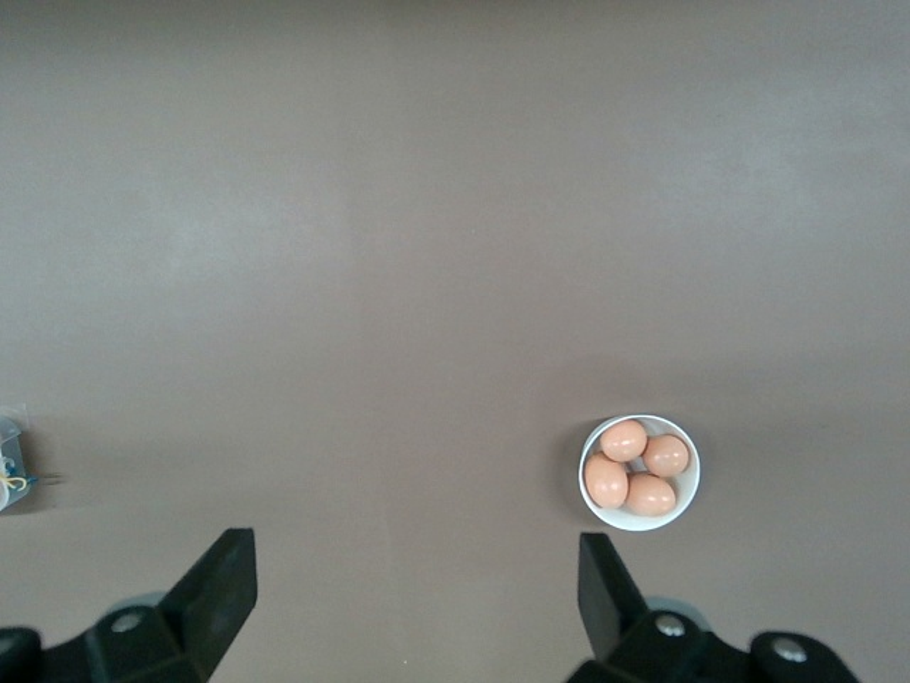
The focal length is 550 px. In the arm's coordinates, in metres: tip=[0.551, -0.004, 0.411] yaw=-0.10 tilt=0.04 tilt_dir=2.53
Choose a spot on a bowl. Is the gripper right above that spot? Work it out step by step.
Bowl: at (656, 426)
Going straight down, the gripper lands at: (457, 362)
Error right in the image ≈ 0.200 m
Error up in the image ≈ -0.062 m
Image right, in the arm's axes = (cos(yaw), sin(yaw)) = (cos(-0.10), sin(-0.10)) = (0.995, -0.100)
Image up, in the arm's axes = (-sin(yaw), cos(yaw)) = (0.100, 0.995)
Move = error right × image right + error up × image up = 0.200 × (0.995, -0.100) + (-0.062) × (0.100, 0.995) = (0.193, -0.082) m
Goal = tip + move = (0.551, -0.004) + (0.193, -0.082) = (0.744, -0.086) m
Distance to move = √(0.193² + (-0.082)²) = 0.210 m
Lined up (within 0.02 m)? 0.210 ≥ 0.02, so no
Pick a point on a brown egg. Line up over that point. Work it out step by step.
Brown egg: at (605, 475)
Going straight down, the gripper lands at: (457, 362)
Error right in the image ≈ 0.145 m
Error up in the image ≈ -0.107 m
Image right, in the arm's axes = (cos(yaw), sin(yaw)) = (cos(-0.10), sin(-0.10)) = (0.995, -0.100)
Image up, in the arm's axes = (-sin(yaw), cos(yaw)) = (0.100, 0.995)
Move = error right × image right + error up × image up = 0.145 × (0.995, -0.100) + (-0.107) × (0.100, 0.995) = (0.134, -0.121) m
Goal = tip + move = (0.551, -0.004) + (0.134, -0.121) = (0.685, -0.125) m
Distance to move = √(0.134² + (-0.121)²) = 0.181 m
Lined up before the move (within 0.02 m)? 0.181 ≥ 0.02, so no
